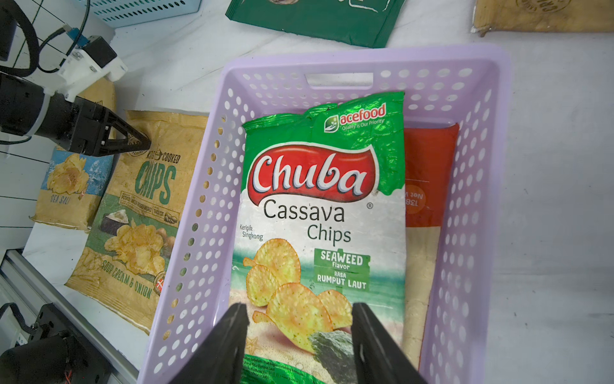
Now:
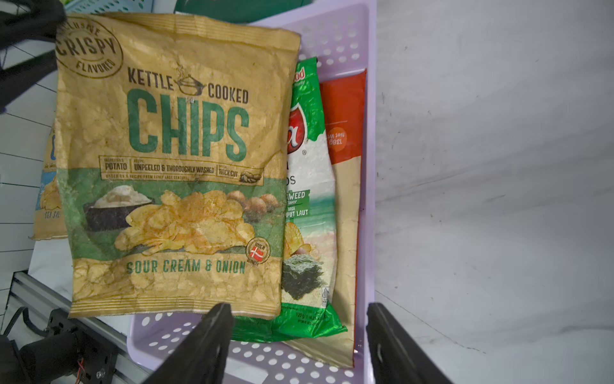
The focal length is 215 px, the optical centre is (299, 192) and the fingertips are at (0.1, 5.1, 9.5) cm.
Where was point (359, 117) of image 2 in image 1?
[445, 180]
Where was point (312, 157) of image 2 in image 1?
[381, 215]
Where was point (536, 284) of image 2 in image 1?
out of view
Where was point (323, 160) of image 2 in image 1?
[396, 223]
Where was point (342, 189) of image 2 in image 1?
[412, 263]
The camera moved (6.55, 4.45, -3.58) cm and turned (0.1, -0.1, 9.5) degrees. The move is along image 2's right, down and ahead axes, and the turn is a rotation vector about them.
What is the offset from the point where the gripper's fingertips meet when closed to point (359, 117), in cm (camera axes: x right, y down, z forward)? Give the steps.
In image 1: (445, 180)
Lens distortion: small
With the camera's turn undone = (445, 180) rotated by (-0.1, 0.1, -9.5) degrees = (442, 156)
Shift in x = 442 − 359 = 83 px
Pixels from centre = 442 − 299 = 143 px
Depth = (focal length × move right − pixels from centre × move ahead) / shift = (215 × 6.55 − 143 × (-3.58)) / 83 = (1408.25 − (-511.94)) / 83 = 1920.19 / 83 = 23.1 cm
Right of the camera ≈ 6.5 cm
Down from the camera ≈ -7.5 cm
Offset = (right, down, depth) − fingertips = (6.5, -7.5, 23.1) − (0.1, 5.1, 9.5) = (6.4, -12.6, 13.6) cm
Between the fingers? no
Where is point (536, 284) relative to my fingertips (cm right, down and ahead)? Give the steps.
In image 1: out of view, so can't triangulate
Depth by eye ≈ 18.7 cm
Right of the camera ≈ 20.7 cm
Down from the camera ≈ 7.5 cm
Offset = (right, down, depth) − fingertips = (20.7, 7.5, 18.7) − (0.1, 5.1, 9.5) = (20.6, 2.4, 9.2) cm
Between the fingers? no
